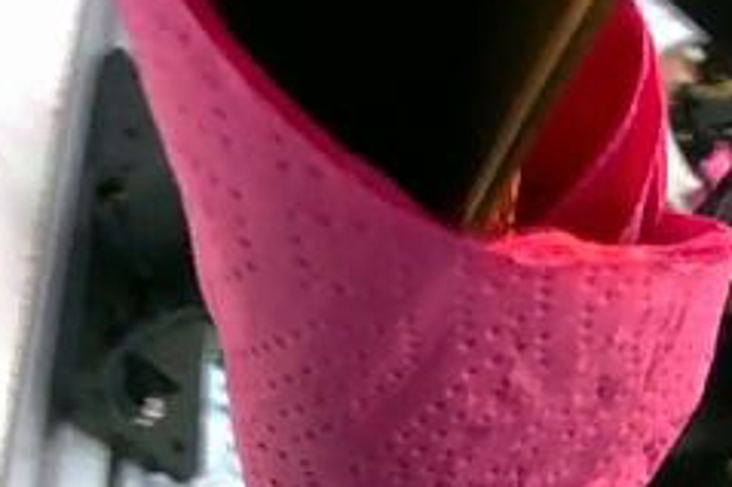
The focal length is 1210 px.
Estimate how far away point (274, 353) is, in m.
0.091
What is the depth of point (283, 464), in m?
0.098
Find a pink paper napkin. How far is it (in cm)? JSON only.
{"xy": [457, 405], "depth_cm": 8.9}
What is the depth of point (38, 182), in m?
0.454
